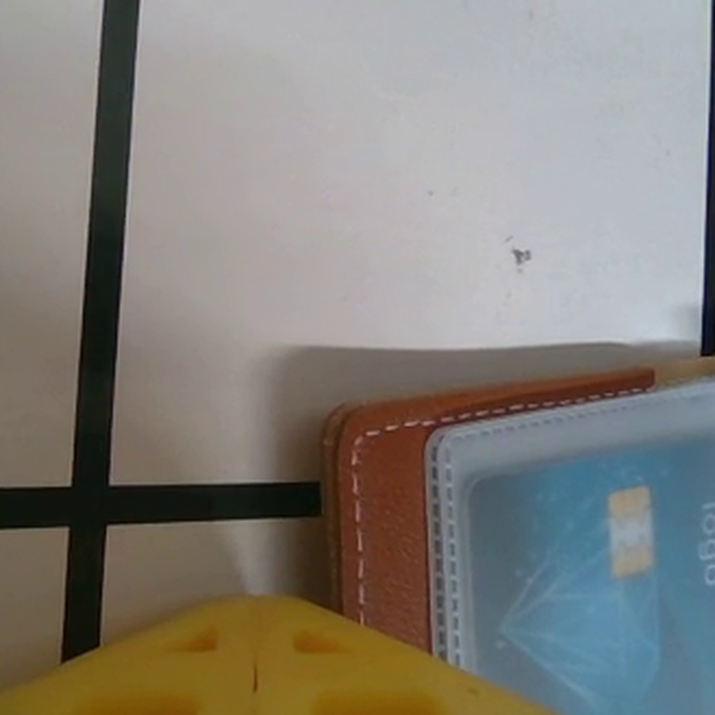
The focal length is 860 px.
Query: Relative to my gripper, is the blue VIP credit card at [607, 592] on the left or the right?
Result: With the gripper as reference, the blue VIP credit card at [607, 592] sits to the right.
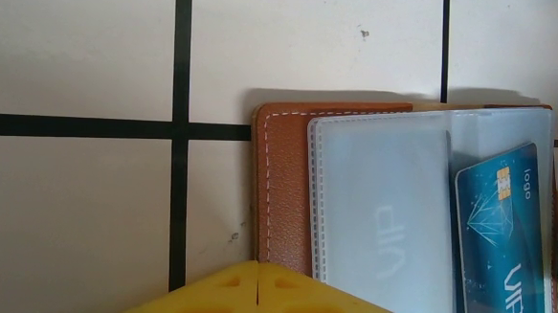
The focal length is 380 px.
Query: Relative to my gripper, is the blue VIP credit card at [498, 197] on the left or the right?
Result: With the gripper as reference, the blue VIP credit card at [498, 197] sits to the right.
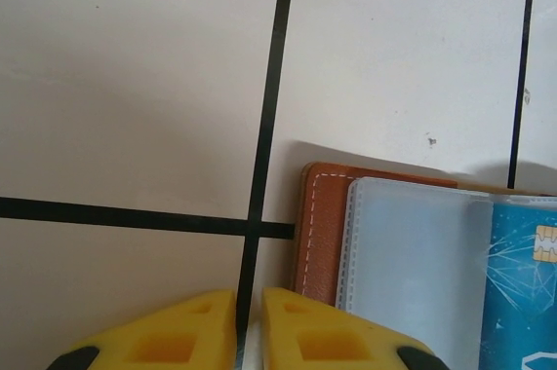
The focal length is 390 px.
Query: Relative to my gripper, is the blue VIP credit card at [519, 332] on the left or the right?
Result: With the gripper as reference, the blue VIP credit card at [519, 332] sits to the right.
